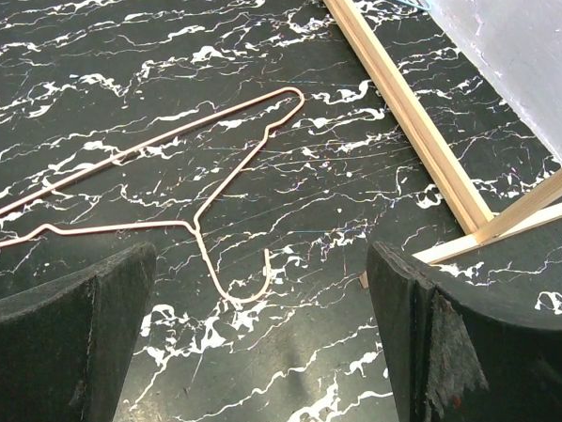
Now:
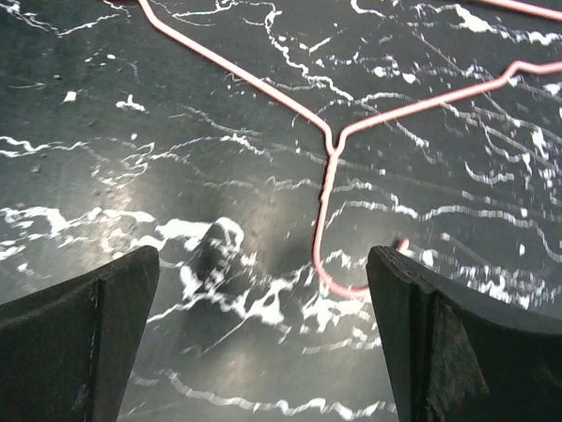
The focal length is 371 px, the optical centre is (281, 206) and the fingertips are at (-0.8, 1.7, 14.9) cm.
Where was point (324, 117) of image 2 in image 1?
[181, 218]
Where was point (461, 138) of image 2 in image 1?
[264, 179]
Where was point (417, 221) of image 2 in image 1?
[268, 235]
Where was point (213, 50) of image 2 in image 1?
[101, 225]
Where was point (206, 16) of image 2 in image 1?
[88, 212]
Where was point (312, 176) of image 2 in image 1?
[193, 251]
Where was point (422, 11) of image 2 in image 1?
[202, 136]
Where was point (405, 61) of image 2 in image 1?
[208, 164]
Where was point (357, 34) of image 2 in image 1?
[174, 168]
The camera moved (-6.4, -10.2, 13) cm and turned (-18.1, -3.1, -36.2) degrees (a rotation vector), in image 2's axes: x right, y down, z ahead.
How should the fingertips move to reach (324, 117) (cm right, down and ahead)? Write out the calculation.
In image 1: (181, 218)
Lens distortion: small
Corrected for the turn = (181, 218) rotated by (18.1, 3.1, 36.2) degrees = (246, 46)
Disparity in x = 246 - 324 = -78 px
Pixels from centre = 246 - 281 = -35 px
Depth = (focal length * move right - pixels from centre * move ahead) / disparity = (371 * (-6.4) - (-35) * 13) / (-78) = (-2374.4 - (-455)) / (-78) = -1919.4 / (-78) = 24.6 cm
Right of the camera = (x - centre x) * depth / focal length = (324 - 281) * 24.6 / 371 = 2.9 cm
Down from the camera = (y - centre y) * depth / focal length = (117 - 206) * 24.6 / 371 = -5.9 cm
Offset = (right, down, depth) - fingertips = (2.9, -5.9, 24.6) - (-0.8, 1.7, 14.9) = (3.7, -7.6, 9.7) cm
Between the fingers? no
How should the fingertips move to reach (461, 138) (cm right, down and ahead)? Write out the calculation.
In image 1: (264, 179)
Lens distortion: small
Corrected for the turn = (264, 179) rotated by (18.1, 3.1, 36.2) degrees = (341, 63)
Disparity in x = 341 - 461 = -120 px
Pixels from centre = 341 - 281 = 60 px
Depth = (focal length * move right - pixels from centre * move ahead) / disparity = (371 * (-6.4) - 60 * 13) / (-120) = (-2374.4 - 780) / (-120) = -3154.4 / (-120) = 26.3 cm
Right of the camera = (x - centre x) * depth / focal length = (461 - 281) * 26.3 / 371 = 12.8 cm
Down from the camera = (y - centre y) * depth / focal length = (138 - 206) * 26.3 / 371 = -4.8 cm
Offset = (right, down, depth) - fingertips = (12.8, -4.8, 26.3) - (-0.8, 1.7, 14.9) = (13.6, -6.5, 11.4) cm
Between the fingers? no
